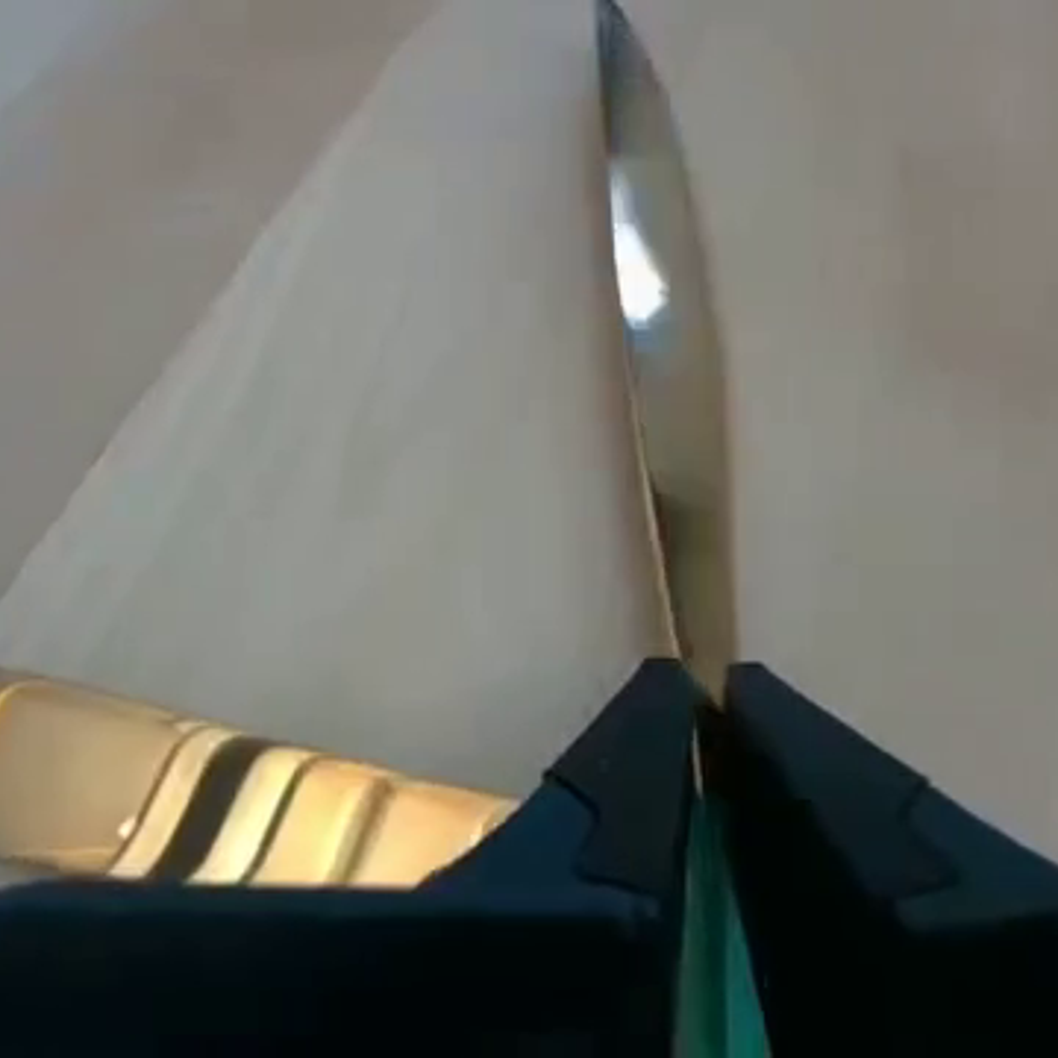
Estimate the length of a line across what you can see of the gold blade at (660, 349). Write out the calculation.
Physical size ~ 1.3 cm
Edges: (628, 353), (718, 342)
Size in the image = sqrt((718 - 628)**2 + (353 - 342)**2) = 91 px
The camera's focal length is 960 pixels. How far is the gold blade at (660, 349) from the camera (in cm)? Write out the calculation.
Depth = focal length * physical size / size in the image = 960 * 1.3 / 91 = 13.7 cm
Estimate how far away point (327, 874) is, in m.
0.10
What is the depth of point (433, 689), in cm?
11.1
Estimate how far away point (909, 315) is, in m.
0.14
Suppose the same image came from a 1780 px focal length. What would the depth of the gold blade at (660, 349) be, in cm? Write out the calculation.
Depth = focal length * physical size / size in the image = 1780 * 1.3 / 91 = 25.4 cm
